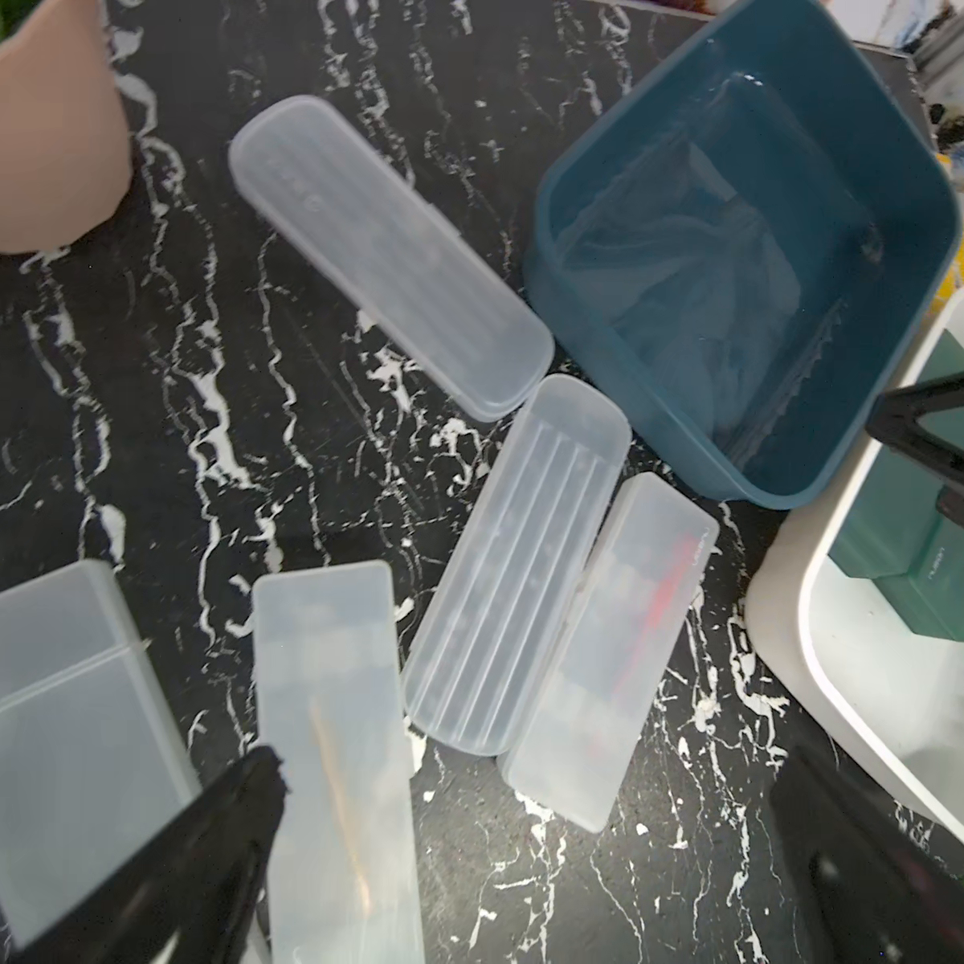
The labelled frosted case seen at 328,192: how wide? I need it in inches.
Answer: Roughly 3.0 inches.
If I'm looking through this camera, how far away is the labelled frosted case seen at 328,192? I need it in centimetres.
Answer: Roughly 31.9 centimetres.
